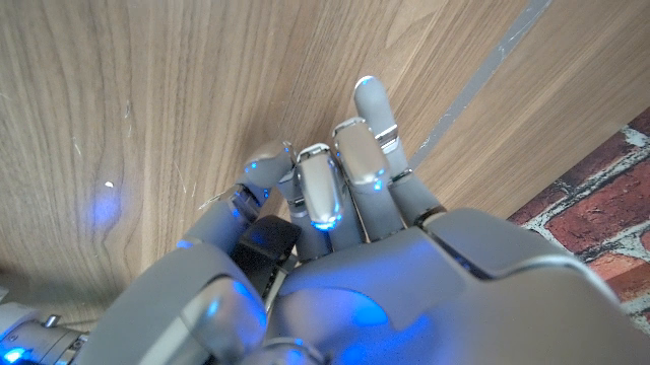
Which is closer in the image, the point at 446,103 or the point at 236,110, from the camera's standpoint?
the point at 236,110

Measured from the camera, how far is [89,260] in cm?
24.5

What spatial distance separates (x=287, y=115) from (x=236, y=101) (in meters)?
0.042

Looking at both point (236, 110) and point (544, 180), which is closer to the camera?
point (236, 110)

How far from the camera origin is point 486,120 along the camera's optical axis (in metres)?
0.241

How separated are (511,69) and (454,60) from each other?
2.55 inches

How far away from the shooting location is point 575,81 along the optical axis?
23.3 centimetres

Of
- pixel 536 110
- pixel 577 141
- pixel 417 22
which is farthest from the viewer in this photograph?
pixel 577 141

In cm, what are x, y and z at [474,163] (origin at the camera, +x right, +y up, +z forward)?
(19.2, 2.8, 28.1)

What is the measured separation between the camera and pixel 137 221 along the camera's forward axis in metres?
0.227

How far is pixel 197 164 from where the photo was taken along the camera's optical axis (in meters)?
0.203

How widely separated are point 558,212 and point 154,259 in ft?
1.848

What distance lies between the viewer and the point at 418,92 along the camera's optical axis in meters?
0.205

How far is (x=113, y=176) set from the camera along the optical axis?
19.2 cm

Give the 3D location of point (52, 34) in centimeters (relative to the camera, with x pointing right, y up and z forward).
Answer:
(-15.5, 8.2, 13.1)

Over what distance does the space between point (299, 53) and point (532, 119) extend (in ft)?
0.885

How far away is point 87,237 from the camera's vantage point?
226 mm

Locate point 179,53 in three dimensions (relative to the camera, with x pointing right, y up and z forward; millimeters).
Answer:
(-93, 82, 149)

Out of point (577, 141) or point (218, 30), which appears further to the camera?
point (577, 141)

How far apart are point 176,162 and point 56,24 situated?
97mm

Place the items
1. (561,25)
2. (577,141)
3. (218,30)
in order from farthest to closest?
(577,141) > (561,25) > (218,30)

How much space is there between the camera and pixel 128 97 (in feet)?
0.521

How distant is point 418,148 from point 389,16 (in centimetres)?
12.6
